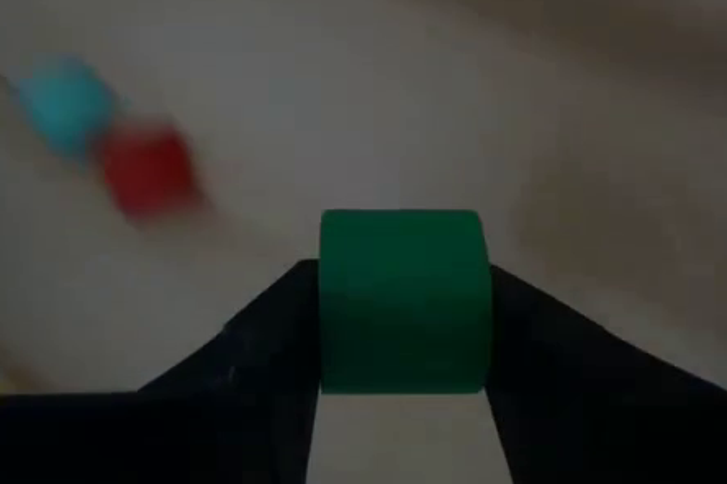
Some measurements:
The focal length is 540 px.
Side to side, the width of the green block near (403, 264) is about 2.9 cm.
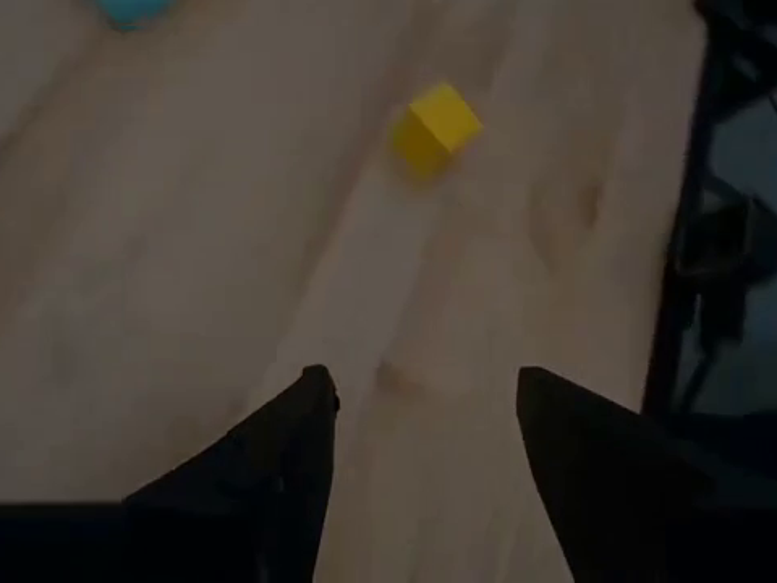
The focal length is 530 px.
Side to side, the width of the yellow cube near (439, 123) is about 4.1 cm.
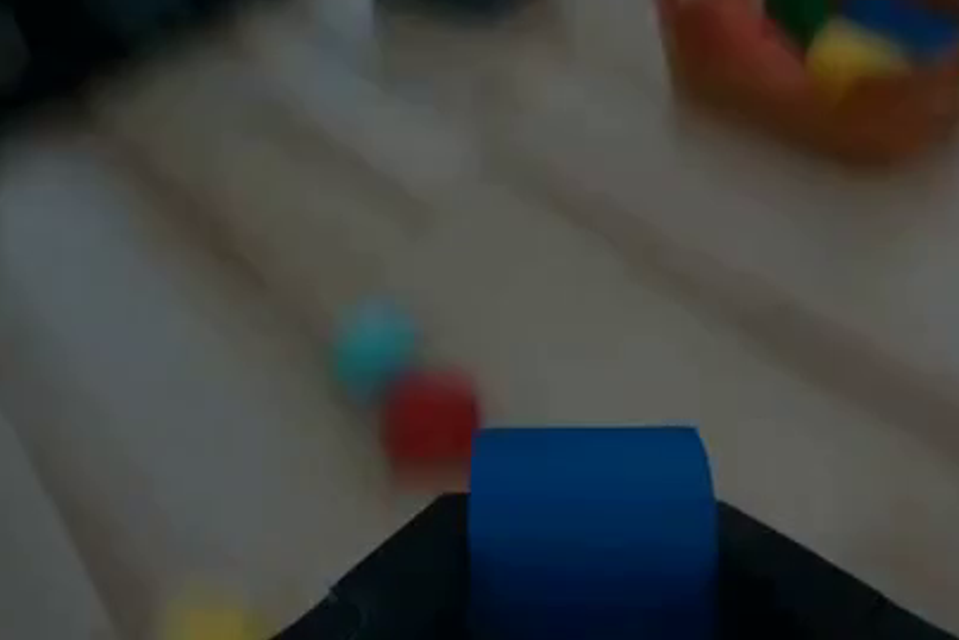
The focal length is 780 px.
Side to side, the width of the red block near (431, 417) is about 3.6 cm.
